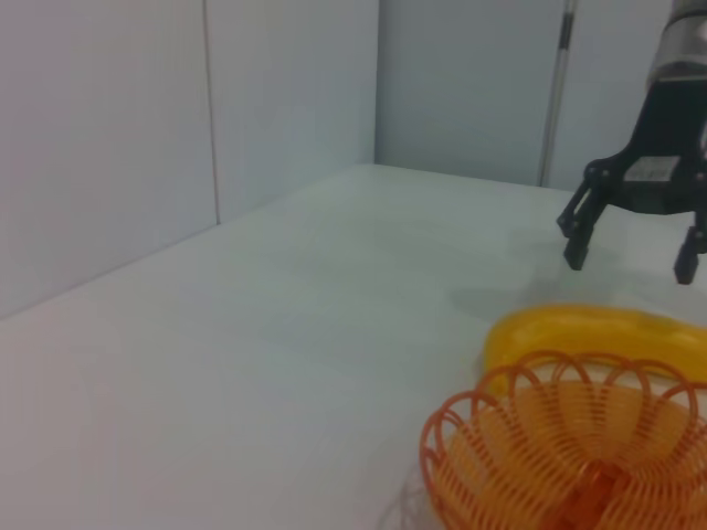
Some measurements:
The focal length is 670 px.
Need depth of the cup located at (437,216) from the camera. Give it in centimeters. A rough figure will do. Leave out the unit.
Cup not visible.
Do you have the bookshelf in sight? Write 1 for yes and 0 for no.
0
